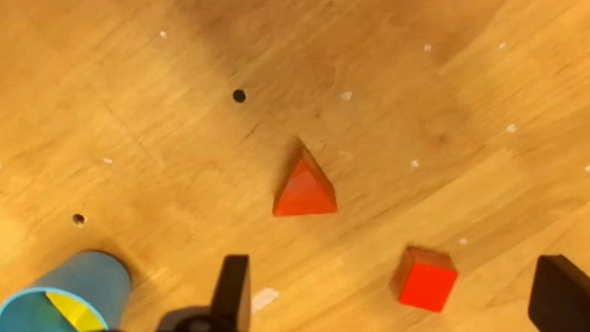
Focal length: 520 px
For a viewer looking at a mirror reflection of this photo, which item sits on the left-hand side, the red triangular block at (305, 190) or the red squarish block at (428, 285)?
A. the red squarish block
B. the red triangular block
A.

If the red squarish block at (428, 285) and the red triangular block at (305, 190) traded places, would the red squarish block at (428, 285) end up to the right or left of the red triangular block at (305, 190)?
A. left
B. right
A.

